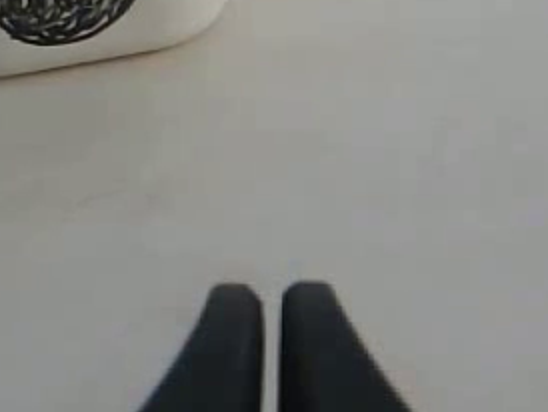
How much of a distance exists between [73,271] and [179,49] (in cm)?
15.0

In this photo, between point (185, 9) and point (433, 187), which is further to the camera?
point (185, 9)

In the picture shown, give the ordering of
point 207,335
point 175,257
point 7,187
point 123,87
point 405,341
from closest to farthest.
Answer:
point 207,335 < point 405,341 < point 175,257 < point 7,187 < point 123,87

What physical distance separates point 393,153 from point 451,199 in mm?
36

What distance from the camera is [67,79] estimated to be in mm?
466

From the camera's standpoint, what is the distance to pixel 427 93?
45.1 cm

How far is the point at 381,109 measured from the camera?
0.44 m

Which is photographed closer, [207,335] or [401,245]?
[207,335]

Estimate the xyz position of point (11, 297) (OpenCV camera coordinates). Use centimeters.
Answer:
(-9.6, 3.2, 36.8)

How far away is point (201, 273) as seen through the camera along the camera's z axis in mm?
373

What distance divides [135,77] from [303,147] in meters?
0.10

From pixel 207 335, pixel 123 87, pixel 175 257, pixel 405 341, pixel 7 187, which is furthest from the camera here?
pixel 123 87

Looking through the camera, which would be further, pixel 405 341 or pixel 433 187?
pixel 433 187

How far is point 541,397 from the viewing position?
1.082ft

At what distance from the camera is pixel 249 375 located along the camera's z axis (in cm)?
9.6

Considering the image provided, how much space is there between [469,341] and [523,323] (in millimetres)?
21

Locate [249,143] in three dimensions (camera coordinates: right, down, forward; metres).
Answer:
(-0.011, -0.027, 0.428)

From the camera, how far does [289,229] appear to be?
388 mm

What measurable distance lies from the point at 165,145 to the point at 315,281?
10.4cm

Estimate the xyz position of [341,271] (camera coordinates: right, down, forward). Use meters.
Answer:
(0.025, 0.024, 0.372)

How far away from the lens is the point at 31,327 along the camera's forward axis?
1.169 feet

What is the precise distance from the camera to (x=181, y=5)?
0.46m

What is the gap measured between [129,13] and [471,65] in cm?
16.4
